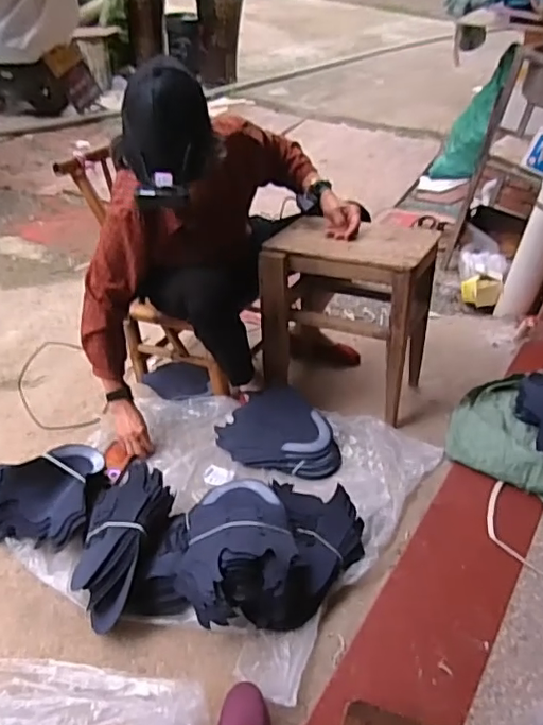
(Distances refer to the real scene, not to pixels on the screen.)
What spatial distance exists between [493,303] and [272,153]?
0.976 m

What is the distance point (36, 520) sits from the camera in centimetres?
119.8

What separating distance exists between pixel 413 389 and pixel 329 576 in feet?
2.363

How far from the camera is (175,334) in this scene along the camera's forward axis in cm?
162.5

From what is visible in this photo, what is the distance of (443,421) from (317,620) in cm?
66.6

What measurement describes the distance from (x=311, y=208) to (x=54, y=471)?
2.911 ft

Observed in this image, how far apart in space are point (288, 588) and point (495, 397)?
83.7cm

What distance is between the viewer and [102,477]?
1.341m

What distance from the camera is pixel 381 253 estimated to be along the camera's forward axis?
1.372m

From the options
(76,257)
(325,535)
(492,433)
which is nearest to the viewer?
(325,535)

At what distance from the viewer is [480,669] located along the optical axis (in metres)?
0.957

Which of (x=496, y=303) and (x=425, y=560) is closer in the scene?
(x=425, y=560)

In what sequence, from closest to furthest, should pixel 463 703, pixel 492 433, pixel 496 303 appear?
pixel 463 703 < pixel 492 433 < pixel 496 303

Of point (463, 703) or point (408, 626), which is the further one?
point (408, 626)

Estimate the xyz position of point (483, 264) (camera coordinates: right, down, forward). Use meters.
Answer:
(0.745, -0.335, 2.142)

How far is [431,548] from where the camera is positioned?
1.154 m

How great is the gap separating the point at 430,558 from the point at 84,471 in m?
0.747

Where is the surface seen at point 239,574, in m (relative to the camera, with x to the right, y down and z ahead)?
(-0.054, 0.354, 0.957)

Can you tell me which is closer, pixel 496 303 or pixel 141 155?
pixel 141 155

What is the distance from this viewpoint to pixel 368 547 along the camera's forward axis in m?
1.154

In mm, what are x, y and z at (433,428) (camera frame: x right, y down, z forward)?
(411, 170, 1497)

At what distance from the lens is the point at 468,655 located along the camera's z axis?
968mm

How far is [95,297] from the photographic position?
138.8 centimetres
